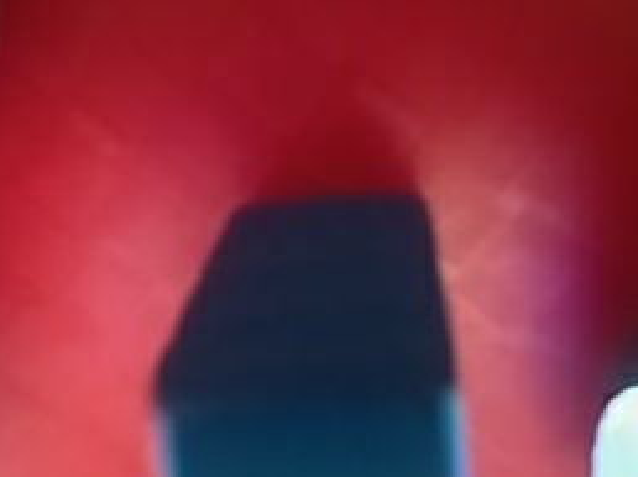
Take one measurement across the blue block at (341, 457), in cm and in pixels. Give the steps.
True size ≈ 1.4 cm
Opposite edges: (166, 471), (459, 448)
Apparent size = √((459 - 166)² + (471 - 448)²) = 294 px
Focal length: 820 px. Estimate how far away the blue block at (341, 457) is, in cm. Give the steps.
Distance = focal length × true size / apparent size = 820 × 1.4 / 294 = 3.9 cm
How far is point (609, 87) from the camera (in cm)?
6.4
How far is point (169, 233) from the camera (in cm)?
7.0
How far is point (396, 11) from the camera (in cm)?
6.4
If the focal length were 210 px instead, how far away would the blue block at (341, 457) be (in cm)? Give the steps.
Distance = focal length × true size / apparent size = 210 × 1.4 / 294 = 1.0 cm
